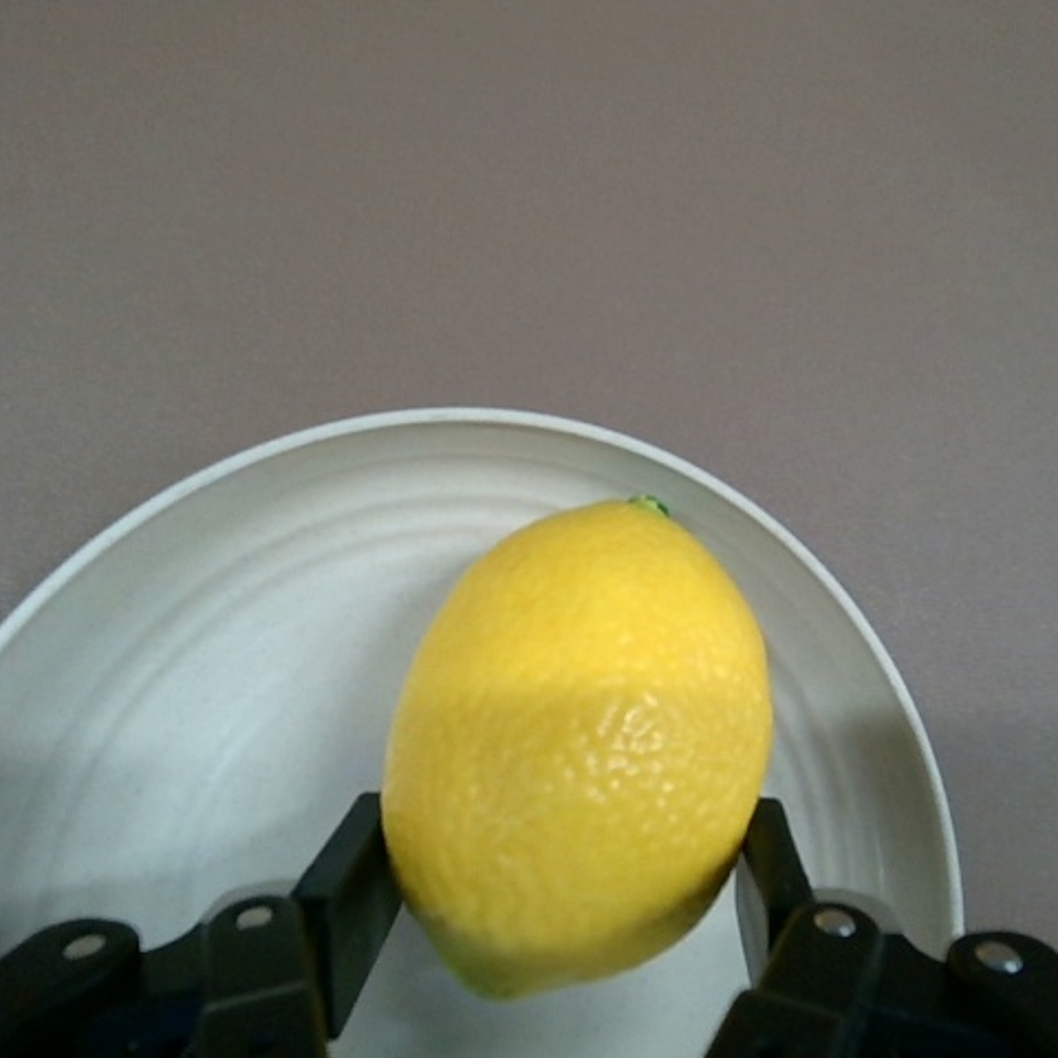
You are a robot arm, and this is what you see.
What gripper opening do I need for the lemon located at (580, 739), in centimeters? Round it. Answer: 7 cm
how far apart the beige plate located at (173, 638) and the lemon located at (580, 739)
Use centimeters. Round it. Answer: 8 cm
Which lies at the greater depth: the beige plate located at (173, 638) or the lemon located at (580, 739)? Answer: the beige plate
